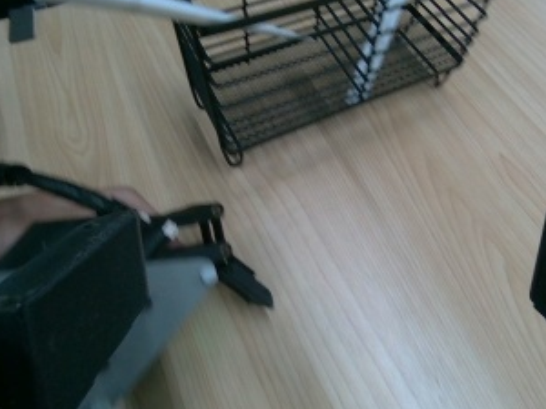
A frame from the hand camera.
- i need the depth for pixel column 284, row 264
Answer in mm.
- 262 millimetres.
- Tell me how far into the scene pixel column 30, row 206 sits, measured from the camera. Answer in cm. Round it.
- 21 centimetres.
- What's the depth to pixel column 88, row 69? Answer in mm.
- 351 millimetres.
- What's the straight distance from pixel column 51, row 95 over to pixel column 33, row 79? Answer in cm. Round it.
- 3 centimetres.
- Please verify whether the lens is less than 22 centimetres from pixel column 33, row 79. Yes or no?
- No.
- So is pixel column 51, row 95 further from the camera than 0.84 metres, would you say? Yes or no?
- No.
